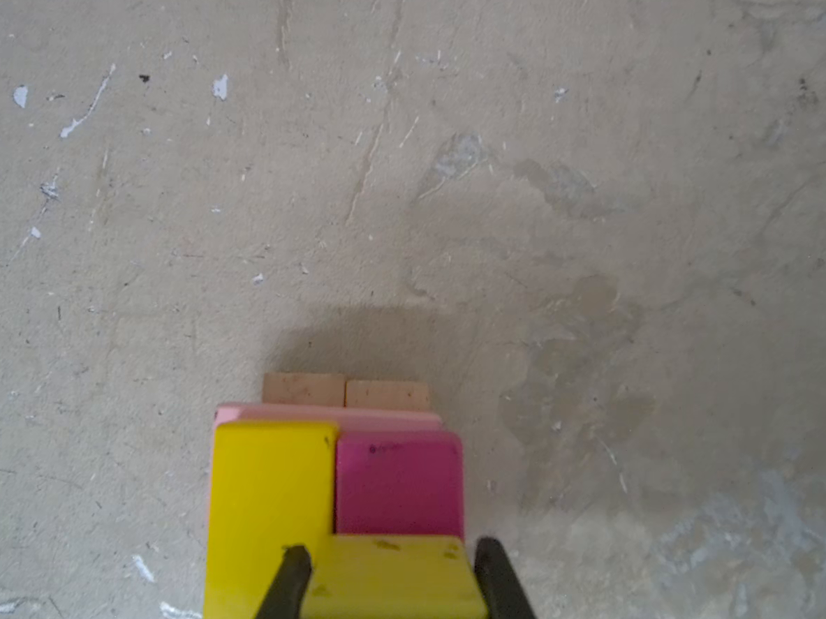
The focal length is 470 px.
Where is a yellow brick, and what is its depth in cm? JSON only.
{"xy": [393, 615], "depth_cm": 7.1}
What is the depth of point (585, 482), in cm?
14.9
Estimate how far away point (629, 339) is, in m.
0.155
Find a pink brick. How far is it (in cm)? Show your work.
Pixel: (398, 470)
Edges: (336, 485), (463, 485)
Span in the image = 463 - 336 = 127 px
Physical span ≈ 2.9 cm
Distance from the camera = focal length · physical span / span in the image = 470 · 2.9 / 127 = 10.7 cm
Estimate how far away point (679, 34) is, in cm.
16.9
